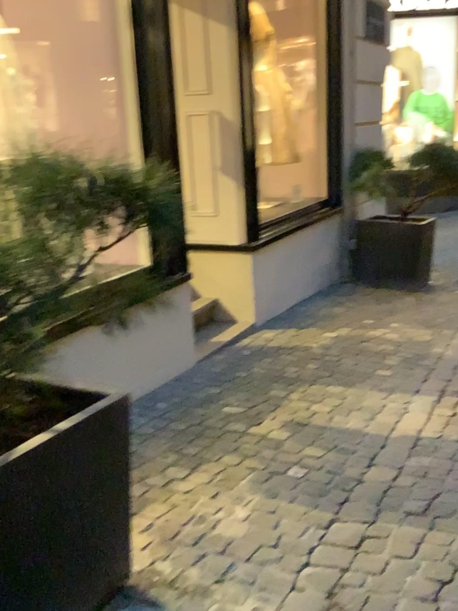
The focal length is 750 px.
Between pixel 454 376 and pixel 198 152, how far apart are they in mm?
2226

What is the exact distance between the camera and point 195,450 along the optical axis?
3204 mm

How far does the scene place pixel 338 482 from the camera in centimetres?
291

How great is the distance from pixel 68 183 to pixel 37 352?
627 millimetres

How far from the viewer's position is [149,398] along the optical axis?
3754mm

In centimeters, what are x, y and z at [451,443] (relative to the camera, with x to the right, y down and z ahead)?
(97, 60, 320)

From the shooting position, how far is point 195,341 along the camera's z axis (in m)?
4.66

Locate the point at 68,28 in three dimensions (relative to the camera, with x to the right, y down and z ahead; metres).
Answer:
(-0.83, -1.43, 3.98)

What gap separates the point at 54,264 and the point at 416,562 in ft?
4.76

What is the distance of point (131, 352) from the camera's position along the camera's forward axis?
3761mm

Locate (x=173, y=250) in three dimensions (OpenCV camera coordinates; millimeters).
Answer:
(-153, -153, 2107)

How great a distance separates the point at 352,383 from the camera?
403cm

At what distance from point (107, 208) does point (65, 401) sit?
0.53 meters

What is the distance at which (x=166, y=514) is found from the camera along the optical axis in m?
2.68

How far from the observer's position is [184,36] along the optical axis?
4.86 m

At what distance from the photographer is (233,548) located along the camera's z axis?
2.46 metres
